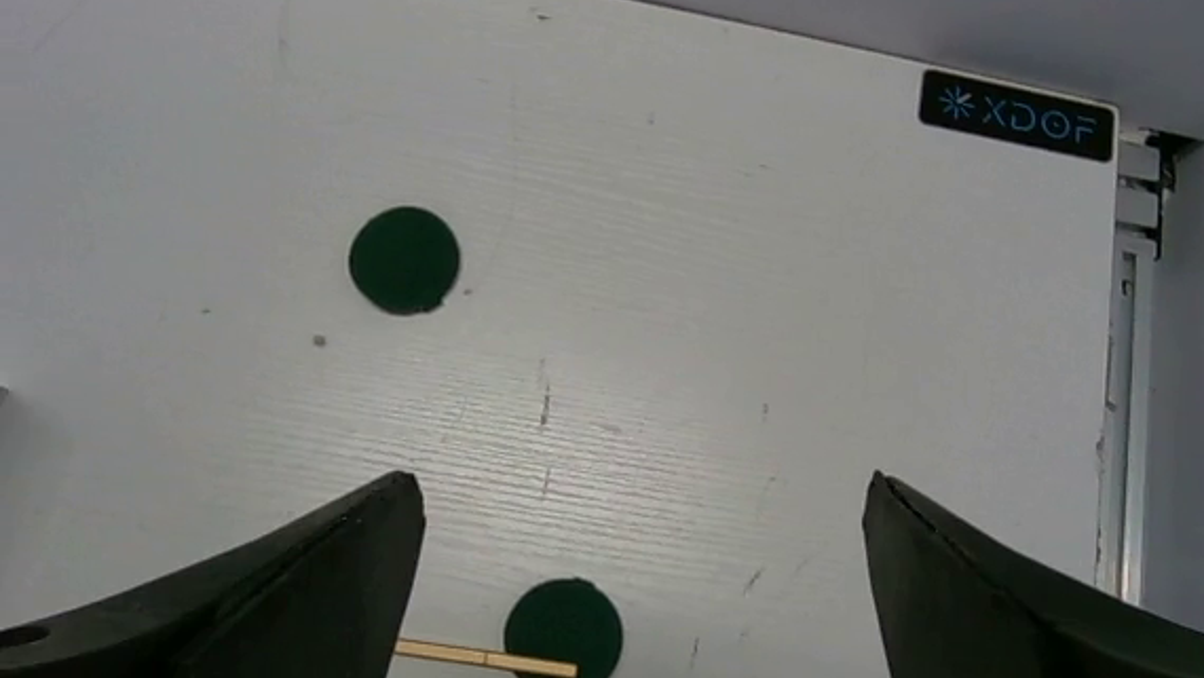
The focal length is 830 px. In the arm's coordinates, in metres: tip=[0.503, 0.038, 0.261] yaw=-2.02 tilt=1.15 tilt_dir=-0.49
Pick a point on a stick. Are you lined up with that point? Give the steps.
Stick: pixel (482, 660)
Going straight down, the gripper lands at: (619, 575)
Offset right in the image ≈ -0.059 m
Offset up in the image ≈ -0.039 m
Image right, in the arm's axes = (cos(yaw), sin(yaw)) = (cos(-2.02), sin(-2.02)) = (-0.434, -0.901)
Image up, in the arm's axes = (-sin(yaw), cos(yaw)) = (0.901, -0.434)
Move = offset right · image right + offset up · image up = -0.059 · (-0.434, -0.901) + (-0.039) · (0.901, -0.434) = (-0.010, 0.070) m
Goal = tip + move = (0.503, 0.038) + (-0.010, 0.070) = (0.493, 0.108) m
Length of the move = √((-0.010)² + 0.070²) = 0.071 m
Lined up (within 0.02 m)? 0.071 ≥ 0.02, so no
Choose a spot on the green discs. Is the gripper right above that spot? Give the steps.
Green discs: pixel (404, 262)
Going straight down, the gripper lands at: (619, 575)
Offset right in the image ≈ -0.110 m
Offset up in the image ≈ 0.147 m
Image right, in the arm's axes = (cos(yaw), sin(yaw)) = (cos(-2.02), sin(-2.02)) = (-0.434, -0.901)
Image up, in the arm's axes = (-sin(yaw), cos(yaw)) = (0.901, -0.434)
Move = offset right · image right + offset up · image up = -0.110 · (-0.434, -0.901) + 0.147 · (0.901, -0.434) = (0.180, 0.035) m
Goal = tip + move = (0.503, 0.038) + (0.180, 0.035) = (0.683, 0.073) m
Length of the move = √(0.180² + 0.035²) = 0.183 m
Lined up (within 0.02 m)? 0.183 ≥ 0.02, so no
